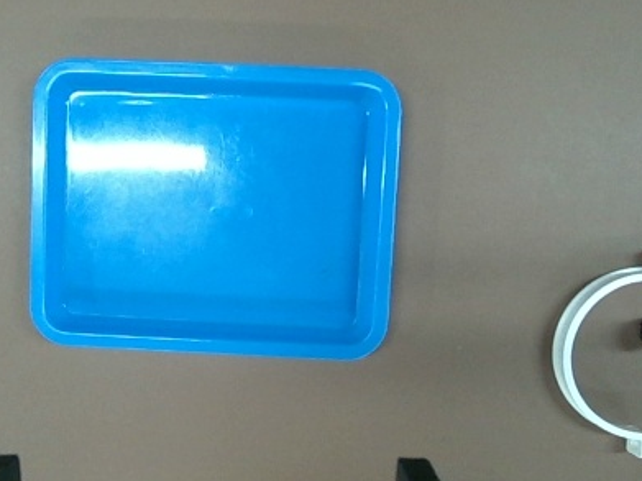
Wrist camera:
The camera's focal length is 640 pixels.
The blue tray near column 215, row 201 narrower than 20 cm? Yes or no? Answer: No.
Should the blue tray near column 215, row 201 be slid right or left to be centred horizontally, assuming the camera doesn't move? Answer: Right.
